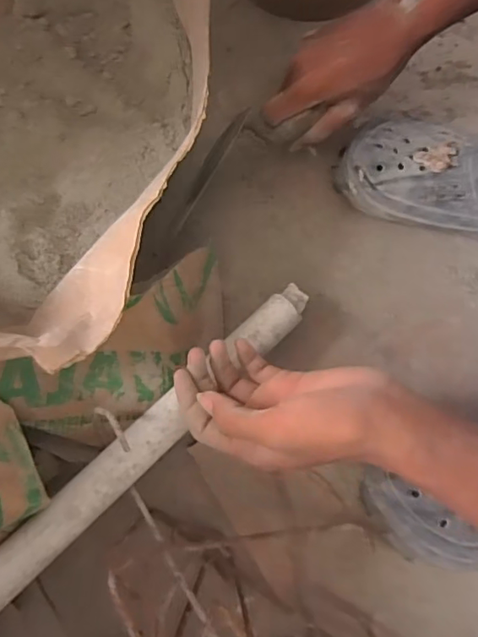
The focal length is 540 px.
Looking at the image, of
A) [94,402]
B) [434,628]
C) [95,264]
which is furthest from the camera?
[434,628]

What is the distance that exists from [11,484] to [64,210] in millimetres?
245

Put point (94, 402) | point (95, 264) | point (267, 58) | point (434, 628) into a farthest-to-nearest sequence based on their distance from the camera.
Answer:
1. point (267, 58)
2. point (434, 628)
3. point (94, 402)
4. point (95, 264)

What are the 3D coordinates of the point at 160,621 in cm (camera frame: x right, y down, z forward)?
(-5.6, 19.1, 36.5)

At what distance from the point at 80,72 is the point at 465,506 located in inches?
19.43

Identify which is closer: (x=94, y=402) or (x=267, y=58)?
(x=94, y=402)

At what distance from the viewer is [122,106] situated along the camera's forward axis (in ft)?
1.665

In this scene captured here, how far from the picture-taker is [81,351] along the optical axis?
13.16 inches

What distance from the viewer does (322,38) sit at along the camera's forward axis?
46.7cm

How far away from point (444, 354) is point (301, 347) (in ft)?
0.432

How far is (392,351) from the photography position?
1.708ft

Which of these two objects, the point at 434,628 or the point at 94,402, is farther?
the point at 434,628

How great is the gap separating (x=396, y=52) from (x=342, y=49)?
0.043 meters

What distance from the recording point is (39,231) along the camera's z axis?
1.507ft

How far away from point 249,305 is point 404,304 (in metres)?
0.147

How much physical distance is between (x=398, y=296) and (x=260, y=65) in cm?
28.2

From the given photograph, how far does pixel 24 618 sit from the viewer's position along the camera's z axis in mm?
431

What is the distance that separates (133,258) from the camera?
14.03 inches

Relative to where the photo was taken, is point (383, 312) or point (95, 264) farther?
point (383, 312)

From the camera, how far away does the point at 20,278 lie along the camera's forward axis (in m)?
0.429

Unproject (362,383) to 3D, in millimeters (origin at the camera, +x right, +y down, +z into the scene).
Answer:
(73, 37, 357)

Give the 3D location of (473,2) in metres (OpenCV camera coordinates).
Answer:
(0.177, -0.249, 0.426)

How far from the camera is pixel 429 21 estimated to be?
43.4cm
